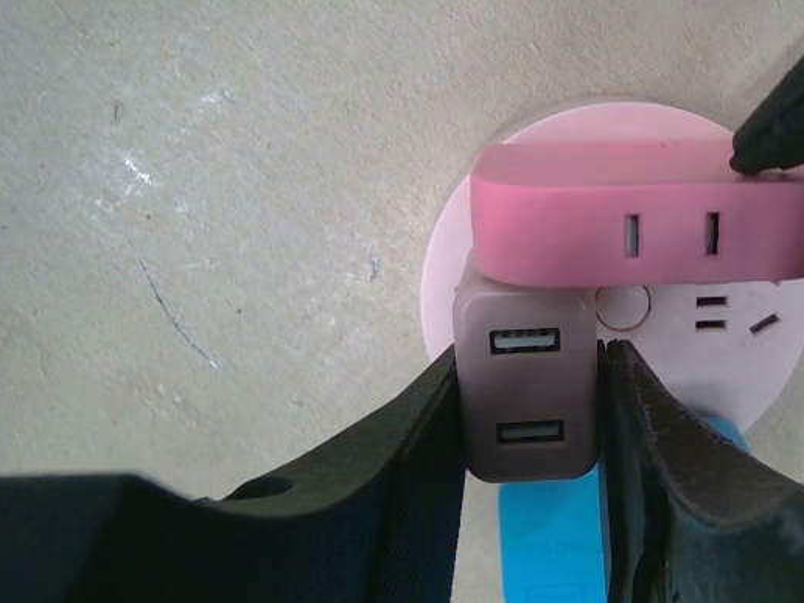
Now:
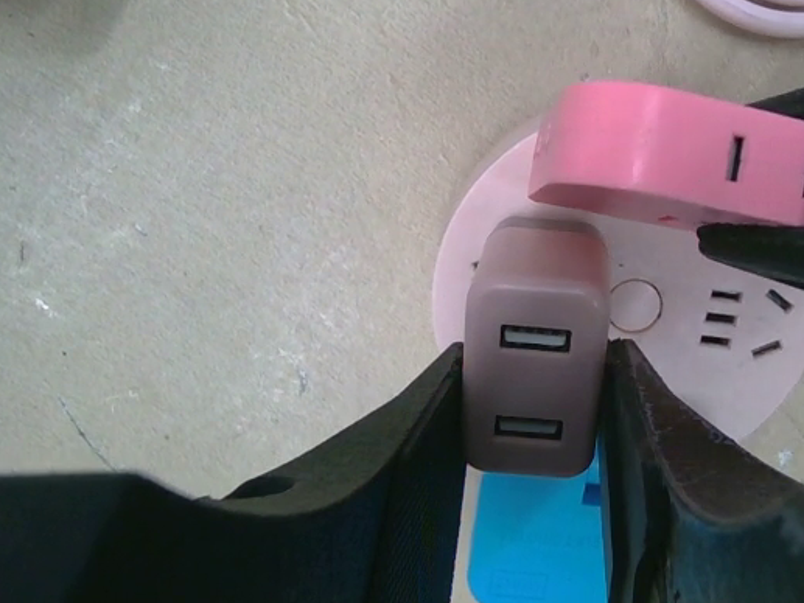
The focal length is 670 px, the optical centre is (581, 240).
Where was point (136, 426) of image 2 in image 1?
[210, 297]
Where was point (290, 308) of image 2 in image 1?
[368, 190]
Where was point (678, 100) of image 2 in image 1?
moved
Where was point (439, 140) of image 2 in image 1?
[531, 27]
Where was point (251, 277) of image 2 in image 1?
[332, 155]
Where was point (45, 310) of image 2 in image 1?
[133, 171]
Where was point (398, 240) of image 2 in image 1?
[481, 128]
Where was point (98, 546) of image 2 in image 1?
on the gripper
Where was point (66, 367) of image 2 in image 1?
[148, 231]
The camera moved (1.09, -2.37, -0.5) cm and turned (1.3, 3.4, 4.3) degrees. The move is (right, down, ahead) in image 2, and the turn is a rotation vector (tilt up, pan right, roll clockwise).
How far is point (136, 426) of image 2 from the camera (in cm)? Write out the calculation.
Match in image 1: (210, 297)
Lens distortion: small
With the camera's turn undone = (210, 297) rotated by (-1.3, -3.4, -4.3) degrees = (161, 345)
Parallax in y = 345 - 426 = -81 px
Pixels from centre = 345 - 240 = 105 px
Depth = (focal length * move down - pixels from centre * move ahead) / parallax = (670 * (-2.37) - 105 * (-0.5)) / (-81) = (-1587.9 - (-52.5)) / (-81) = -1535.4 / (-81) = 19.0 cm
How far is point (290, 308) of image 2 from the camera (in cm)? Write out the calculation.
Match in image 1: (368, 190)
Lens distortion: small
With the camera's turn undone = (368, 190) rotated by (-1.3, -3.4, -4.3) degrees = (321, 222)
Parallax in y = 222 - 308 = -86 px
Pixels from centre = 222 - 240 = -18 px
Depth = (focal length * move down - pixels from centre * move ahead) / parallax = (670 * (-2.37) - (-18) * (-0.5)) / (-86) = (-1587.9 - 9) / (-86) = -1596.9 / (-86) = 18.6 cm
